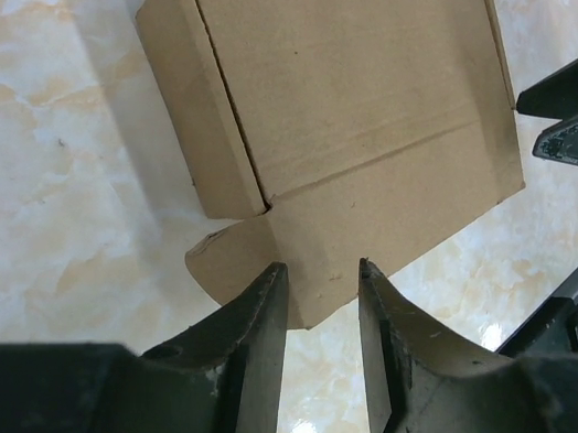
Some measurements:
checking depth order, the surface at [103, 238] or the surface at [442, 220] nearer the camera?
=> The surface at [103, 238]
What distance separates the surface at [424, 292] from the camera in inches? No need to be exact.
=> Approximately 11 inches
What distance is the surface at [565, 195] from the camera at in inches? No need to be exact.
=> Approximately 15 inches
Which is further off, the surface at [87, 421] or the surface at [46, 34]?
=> The surface at [46, 34]
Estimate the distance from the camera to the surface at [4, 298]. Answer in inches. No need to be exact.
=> Approximately 6 inches
